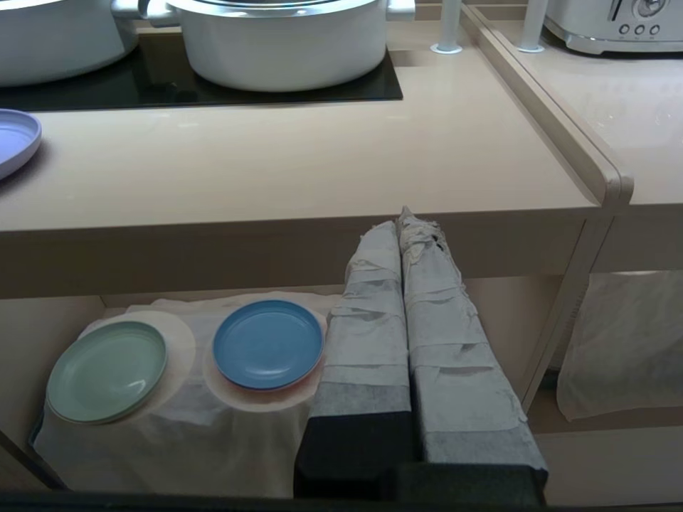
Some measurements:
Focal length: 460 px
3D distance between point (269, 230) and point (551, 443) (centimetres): 65.1
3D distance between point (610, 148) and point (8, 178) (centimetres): 64.8
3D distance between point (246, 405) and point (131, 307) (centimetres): 34.1
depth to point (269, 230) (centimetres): 44.1
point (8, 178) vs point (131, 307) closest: point (8, 178)
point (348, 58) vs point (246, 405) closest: point (348, 58)
